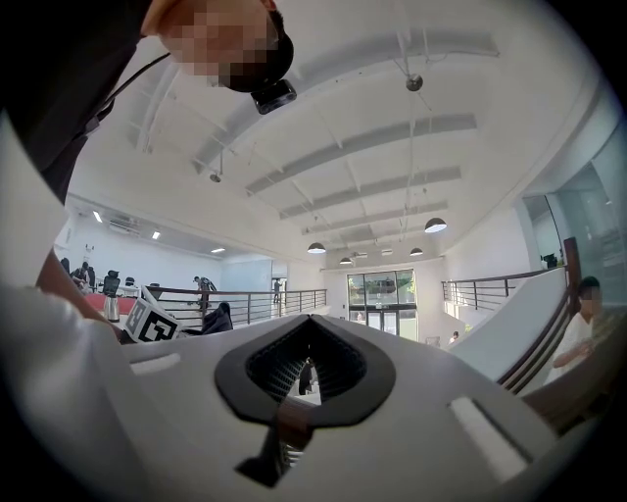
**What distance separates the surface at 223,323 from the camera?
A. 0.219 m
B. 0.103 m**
A

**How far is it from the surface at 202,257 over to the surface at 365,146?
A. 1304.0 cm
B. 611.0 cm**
B

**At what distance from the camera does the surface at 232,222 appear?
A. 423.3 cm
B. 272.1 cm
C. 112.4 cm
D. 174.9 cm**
B

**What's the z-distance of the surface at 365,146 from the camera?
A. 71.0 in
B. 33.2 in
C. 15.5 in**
A

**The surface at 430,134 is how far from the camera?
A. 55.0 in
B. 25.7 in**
A

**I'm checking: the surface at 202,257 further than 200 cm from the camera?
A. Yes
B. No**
A

